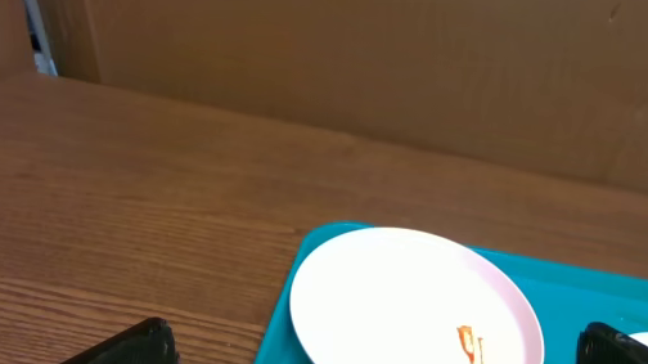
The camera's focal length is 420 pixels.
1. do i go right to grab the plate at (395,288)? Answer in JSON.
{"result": true}
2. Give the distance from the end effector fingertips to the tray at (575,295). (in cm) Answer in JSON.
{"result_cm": 33.6}
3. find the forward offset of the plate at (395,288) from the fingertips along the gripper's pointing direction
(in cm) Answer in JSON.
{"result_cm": 20.2}
